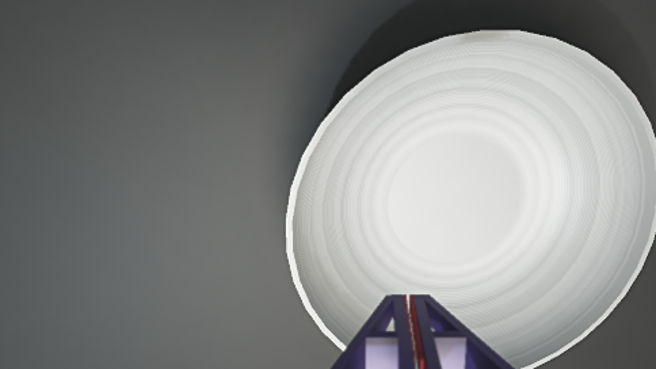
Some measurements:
Which of the two, pixel column 598, row 345 or pixel column 601, row 267, is further from the camera?
A) pixel column 601, row 267
B) pixel column 598, row 345

B

Which of the two, pixel column 246, row 343 or pixel column 576, row 149, is further from the camera?
A) pixel column 246, row 343
B) pixel column 576, row 149

A

Which of the two, the bowl near column 479, row 194 or pixel column 592, row 69, is further from the camera?
A) the bowl near column 479, row 194
B) pixel column 592, row 69

A

Measure how far the bowl near column 479, row 194 and pixel column 601, row 267 are from each other.
A) 7.9 cm
B) 4.4 cm
C) 14.4 cm
D) 25.9 cm

A

